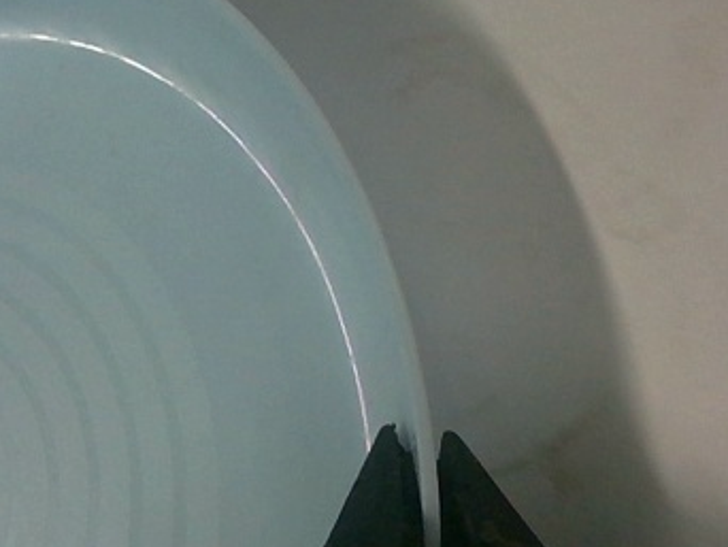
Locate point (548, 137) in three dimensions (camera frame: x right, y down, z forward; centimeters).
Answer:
(2.4, -1.8, 11.2)

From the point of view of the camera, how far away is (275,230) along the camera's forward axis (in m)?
0.117

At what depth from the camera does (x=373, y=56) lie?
130 mm

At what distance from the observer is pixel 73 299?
126 millimetres

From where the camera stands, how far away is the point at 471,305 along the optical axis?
11.2 centimetres

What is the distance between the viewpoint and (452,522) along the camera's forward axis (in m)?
0.080

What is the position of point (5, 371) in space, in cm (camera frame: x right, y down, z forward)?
(-5.4, 1.5, 12.7)

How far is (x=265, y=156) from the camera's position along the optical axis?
119mm

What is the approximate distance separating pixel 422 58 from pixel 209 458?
0.064 metres

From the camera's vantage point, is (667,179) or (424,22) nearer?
(667,179)

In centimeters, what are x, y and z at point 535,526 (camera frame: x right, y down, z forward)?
(2.1, 3.1, 10.4)

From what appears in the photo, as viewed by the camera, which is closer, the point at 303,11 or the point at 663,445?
the point at 663,445

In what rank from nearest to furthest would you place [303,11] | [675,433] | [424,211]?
1. [675,433]
2. [424,211]
3. [303,11]

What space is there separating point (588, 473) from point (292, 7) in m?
0.089

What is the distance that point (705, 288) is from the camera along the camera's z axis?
0.098 m

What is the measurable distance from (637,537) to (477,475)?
0.026 meters

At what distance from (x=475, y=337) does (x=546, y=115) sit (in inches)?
1.21

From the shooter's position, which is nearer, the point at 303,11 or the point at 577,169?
the point at 577,169

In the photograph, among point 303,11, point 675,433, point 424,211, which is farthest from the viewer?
point 303,11

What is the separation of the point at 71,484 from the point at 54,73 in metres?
0.064

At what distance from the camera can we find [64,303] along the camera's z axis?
126mm

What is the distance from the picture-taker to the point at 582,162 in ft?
0.357
